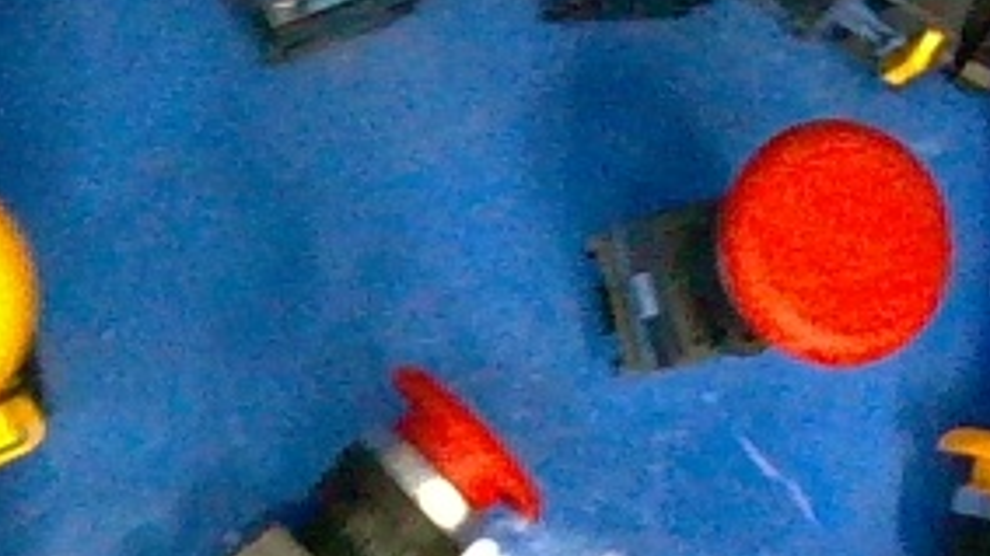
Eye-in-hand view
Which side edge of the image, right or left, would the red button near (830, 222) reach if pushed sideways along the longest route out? left
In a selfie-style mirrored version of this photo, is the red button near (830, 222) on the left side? yes
